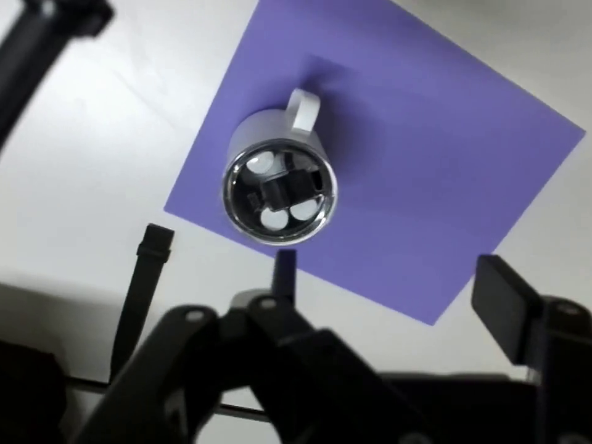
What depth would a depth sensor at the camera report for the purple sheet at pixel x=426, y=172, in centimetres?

Roughly 44.0 centimeters

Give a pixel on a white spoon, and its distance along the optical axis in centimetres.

White spoon not visible

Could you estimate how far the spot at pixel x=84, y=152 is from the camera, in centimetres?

Roughly 40.9 centimeters

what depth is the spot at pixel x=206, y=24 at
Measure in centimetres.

Roughly 36.9 centimeters

